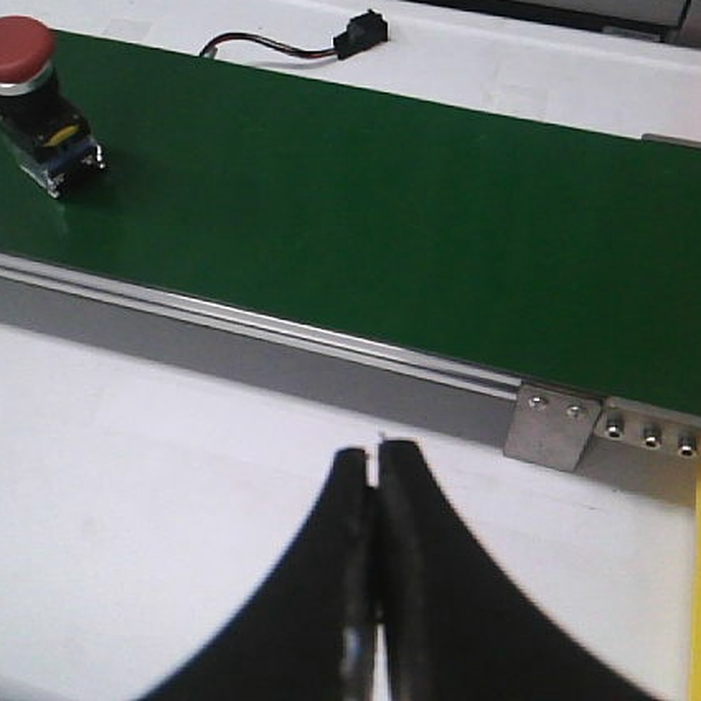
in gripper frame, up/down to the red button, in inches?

1.3 inches up

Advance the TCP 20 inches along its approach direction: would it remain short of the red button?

No

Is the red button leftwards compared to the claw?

Yes

